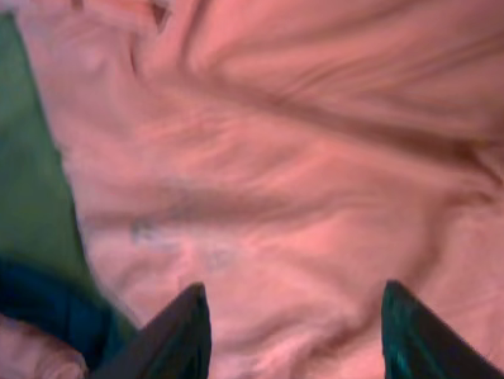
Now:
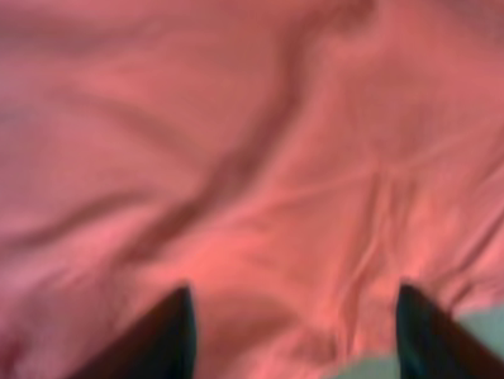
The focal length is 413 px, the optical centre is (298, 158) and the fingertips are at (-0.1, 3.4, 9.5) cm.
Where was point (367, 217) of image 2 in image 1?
[490, 328]
